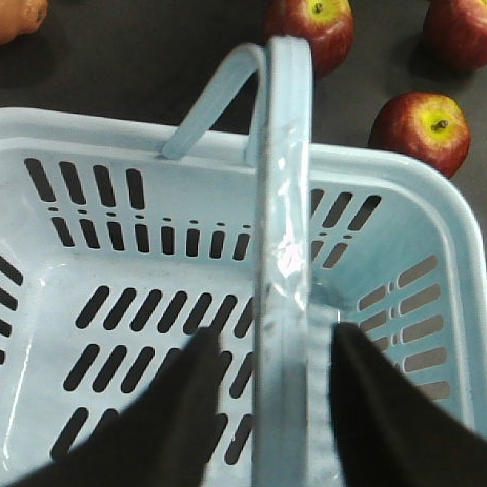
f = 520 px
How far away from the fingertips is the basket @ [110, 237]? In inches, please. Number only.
10.1
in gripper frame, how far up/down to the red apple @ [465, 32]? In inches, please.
up: 2.6
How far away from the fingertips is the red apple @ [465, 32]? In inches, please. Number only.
16.6
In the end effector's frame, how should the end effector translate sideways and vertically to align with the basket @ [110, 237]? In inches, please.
left: 4.2 / down: 2.4
